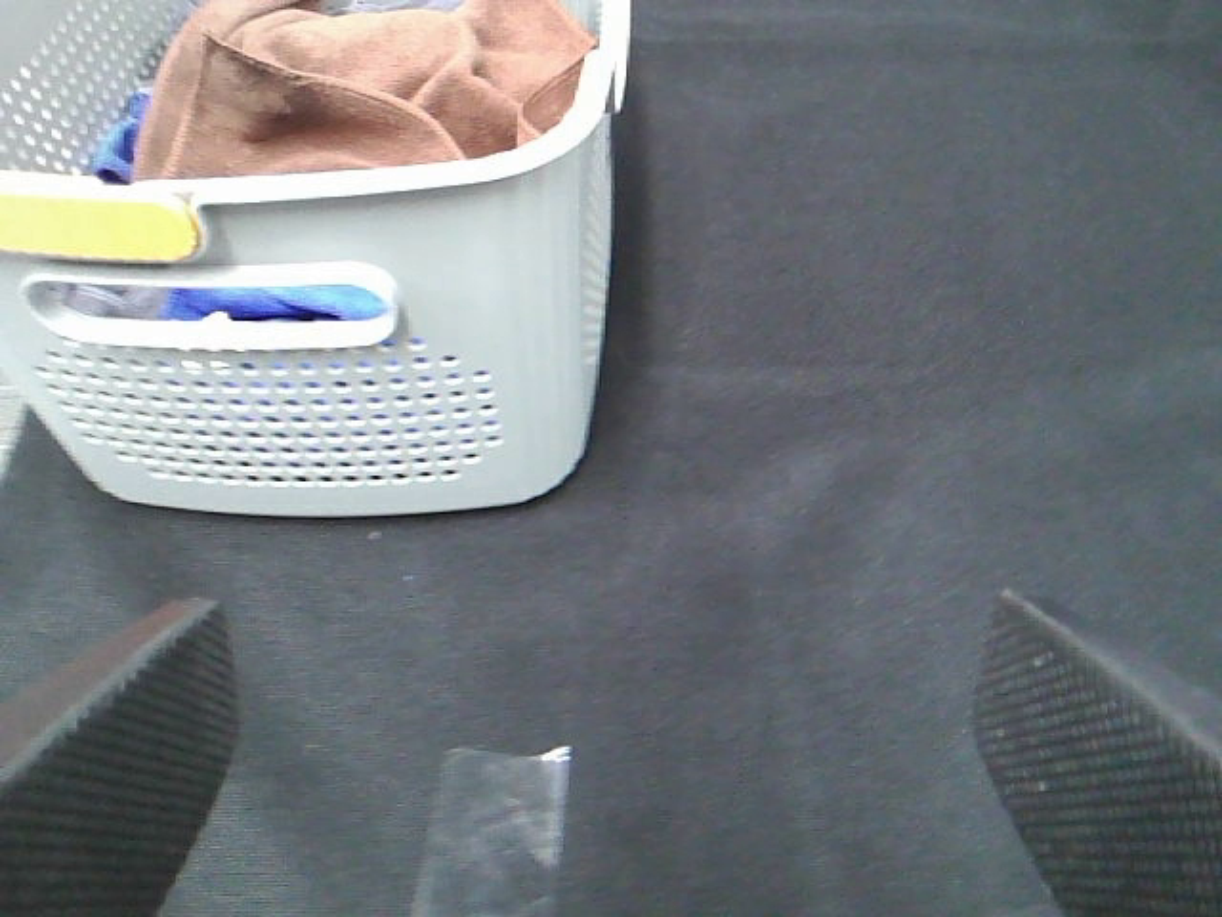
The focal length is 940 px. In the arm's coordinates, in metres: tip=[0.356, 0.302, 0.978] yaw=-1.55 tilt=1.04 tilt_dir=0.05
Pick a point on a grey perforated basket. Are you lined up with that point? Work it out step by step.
Grey perforated basket: pixel (514, 327)
Where the gripper would land if lowered vertically: below the picture
Error right in the picture ≈ -0.036 m
Error up in the picture ≈ 0.183 m
Picture right, in the arm's axes = (cos(yaw), sin(yaw)) = (cos(-1.55), sin(-1.55)) = (0.021, -1.000)
Picture up, in the arm's axes = (-sin(yaw), cos(yaw)) = (1.000, 0.021)
Move = error right · picture right + error up · picture up = -0.036 · (0.021, -1.000) + 0.183 · (1.000, 0.021) = (0.182, 0.040) m
Goal = tip + move = (0.356, 0.302) + (0.182, 0.040) = (0.538, 0.342) m
Distance to move = √(0.182² + 0.040²) = 0.186 m
Lined up (within 0.02 m)? 0.186 ≥ 0.02, so no
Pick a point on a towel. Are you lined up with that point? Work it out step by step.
Towel: pixel (361, 88)
Where the gripper would land if lowered vertically: below the picture
Error right in the picture ≈ -0.116 m
Error up in the picture ≈ 0.335 m
Picture right, in the arm's axes = (cos(yaw), sin(yaw)) = (cos(-1.55), sin(-1.55)) = (0.021, -1.000)
Picture up, in the arm's axes = (-sin(yaw), cos(yaw)) = (1.000, 0.021)
Move = error right · picture right + error up · picture up = -0.116 · (0.021, -1.000) + 0.335 · (1.000, 0.021) = (0.333, 0.123) m
Goal = tip + move = (0.356, 0.302) + (0.333, 0.123) = (0.689, 0.425) m
Distance to move = √(0.333² + 0.123²) = 0.355 m
Lined up (within 0.02 m)? 0.355 ≥ 0.02, so no
